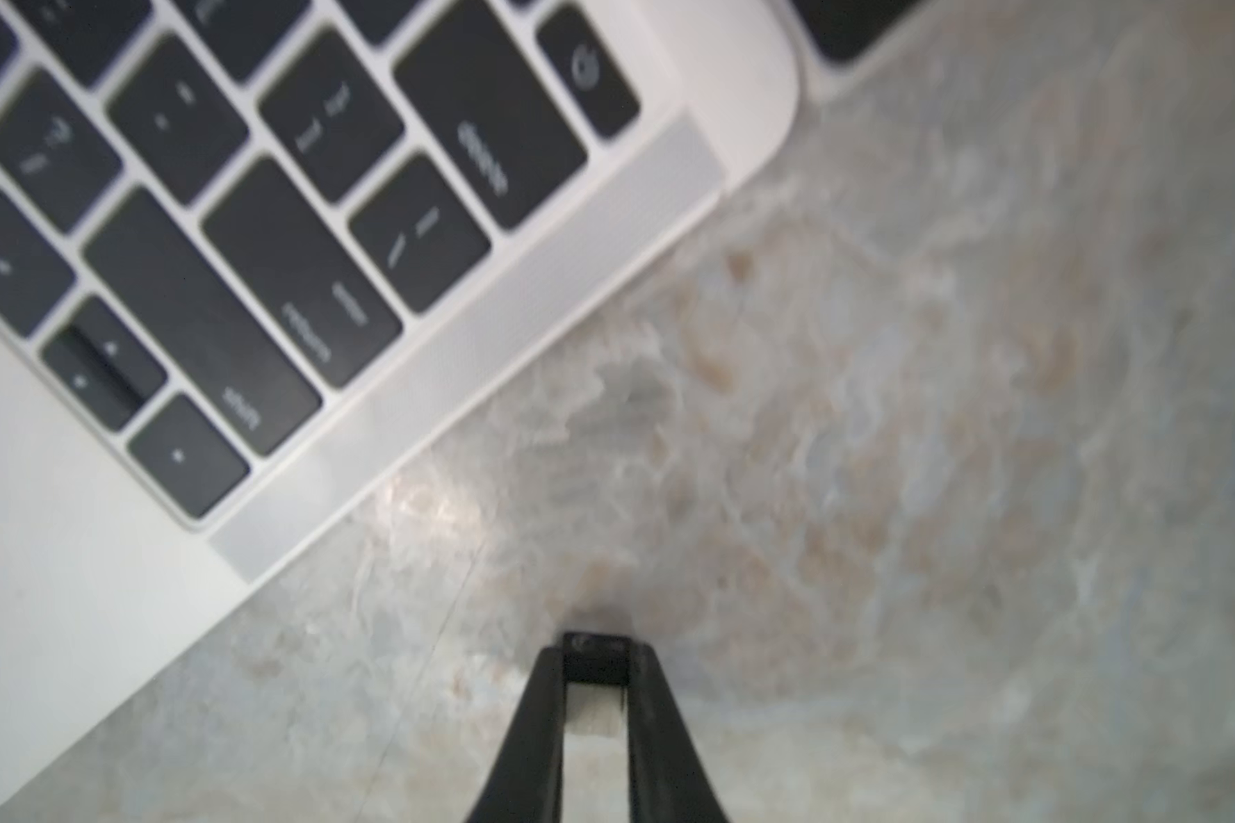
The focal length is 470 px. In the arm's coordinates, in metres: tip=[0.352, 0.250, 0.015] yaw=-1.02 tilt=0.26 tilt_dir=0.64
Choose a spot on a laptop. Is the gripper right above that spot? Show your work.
Laptop: at (304, 201)
Going straight down, the gripper lands at: (604, 672)
Gap right in the picture ≈ -0.047 m
Gap up in the picture ≈ 0.083 m
Picture right, in the arm's axes = (cos(yaw), sin(yaw)) = (cos(-1.02), sin(-1.02)) = (0.523, -0.852)
Picture up, in the arm's axes = (-sin(yaw), cos(yaw)) = (0.852, 0.523)
Move = gap right × picture right + gap up × picture up = -0.047 × (0.523, -0.852) + 0.083 × (0.852, 0.523) = (0.046, 0.083) m
Goal = tip + move = (0.352, 0.250) + (0.046, 0.083) = (0.398, 0.333) m
Length of the move = √(0.046² + 0.083²) = 0.095 m
Lined up (within 0.02 m)? 0.095 ≥ 0.02, so no
